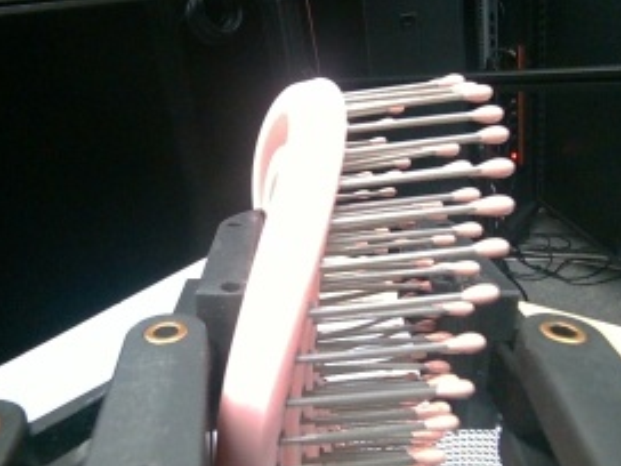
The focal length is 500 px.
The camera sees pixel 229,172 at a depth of 1.38 m.
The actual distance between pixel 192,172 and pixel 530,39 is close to 1.25 m.
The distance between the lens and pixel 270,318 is 0.07 m.
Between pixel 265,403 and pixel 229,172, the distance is 1.34 m.
